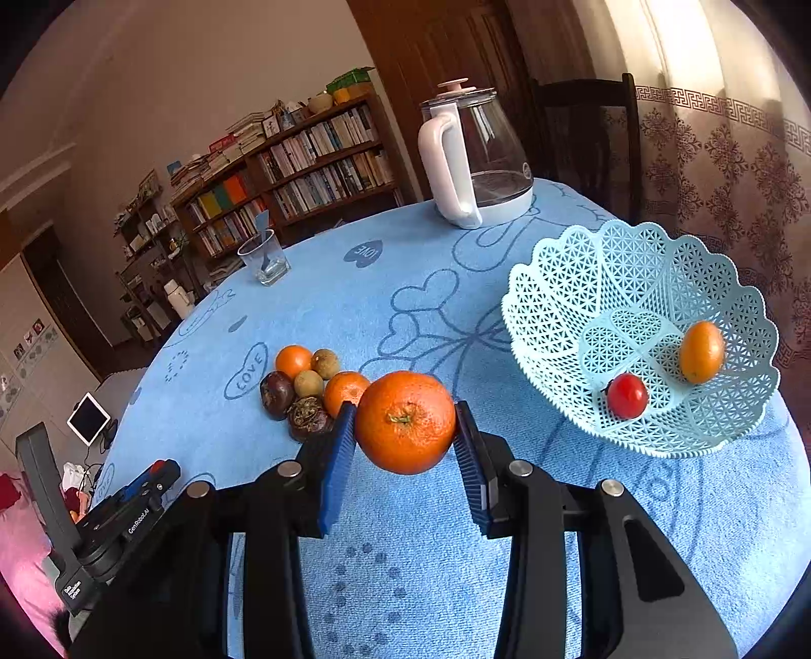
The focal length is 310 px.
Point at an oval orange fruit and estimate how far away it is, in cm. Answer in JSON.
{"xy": [347, 385], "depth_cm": 22.5}
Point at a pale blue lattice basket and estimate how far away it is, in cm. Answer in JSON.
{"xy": [601, 305], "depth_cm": 22.9}
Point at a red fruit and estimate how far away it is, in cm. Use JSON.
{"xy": [626, 397], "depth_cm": 15.0}
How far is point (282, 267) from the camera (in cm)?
50.2
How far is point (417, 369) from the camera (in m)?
0.254
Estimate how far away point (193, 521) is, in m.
0.051
